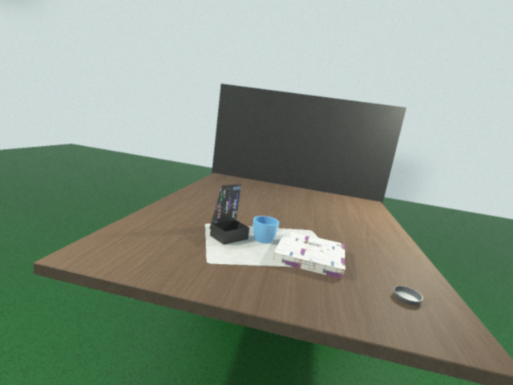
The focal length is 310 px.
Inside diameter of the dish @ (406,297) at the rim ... 5.8 centimeters
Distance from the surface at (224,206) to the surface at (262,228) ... 13.4 centimeters
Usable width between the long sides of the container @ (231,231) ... 6.5 centimeters
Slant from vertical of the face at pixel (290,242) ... 90°
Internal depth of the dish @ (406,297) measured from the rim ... 1.0 centimeters
